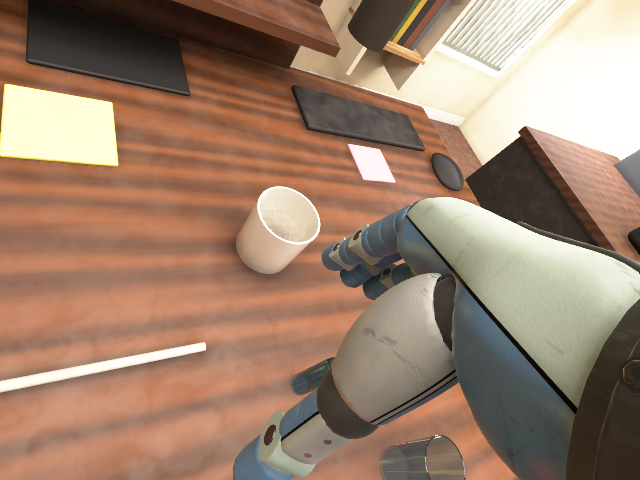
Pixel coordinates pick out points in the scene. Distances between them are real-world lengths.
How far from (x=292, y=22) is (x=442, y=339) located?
68.0 centimetres

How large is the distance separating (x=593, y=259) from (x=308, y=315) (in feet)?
1.515

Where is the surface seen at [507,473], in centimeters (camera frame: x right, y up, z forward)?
(29.0, -36.1, 53.9)

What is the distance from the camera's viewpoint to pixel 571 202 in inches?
53.47

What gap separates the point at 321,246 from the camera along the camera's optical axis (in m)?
0.585

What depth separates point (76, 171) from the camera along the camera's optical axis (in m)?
0.441

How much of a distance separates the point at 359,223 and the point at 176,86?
400mm

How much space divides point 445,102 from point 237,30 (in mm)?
2616

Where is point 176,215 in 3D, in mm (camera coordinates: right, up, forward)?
(-197, 34, 479)

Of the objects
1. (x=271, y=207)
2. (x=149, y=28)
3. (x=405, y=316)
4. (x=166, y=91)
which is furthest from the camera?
(x=149, y=28)

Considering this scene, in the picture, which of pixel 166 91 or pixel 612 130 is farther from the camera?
pixel 612 130

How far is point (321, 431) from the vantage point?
0.091 meters

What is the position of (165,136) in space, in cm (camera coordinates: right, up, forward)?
(-23.9, 16.0, 53.9)

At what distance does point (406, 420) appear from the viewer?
0.497 m

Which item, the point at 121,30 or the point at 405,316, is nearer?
the point at 405,316

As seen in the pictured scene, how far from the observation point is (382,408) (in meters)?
0.081

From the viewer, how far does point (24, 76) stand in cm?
47.1

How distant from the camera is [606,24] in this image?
2.339m

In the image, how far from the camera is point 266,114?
2.267 feet

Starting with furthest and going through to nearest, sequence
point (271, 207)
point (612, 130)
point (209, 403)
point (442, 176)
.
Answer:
point (612, 130), point (442, 176), point (271, 207), point (209, 403)

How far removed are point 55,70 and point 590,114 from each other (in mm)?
3032

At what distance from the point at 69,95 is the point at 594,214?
1640 millimetres

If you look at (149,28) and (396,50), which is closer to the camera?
(149,28)
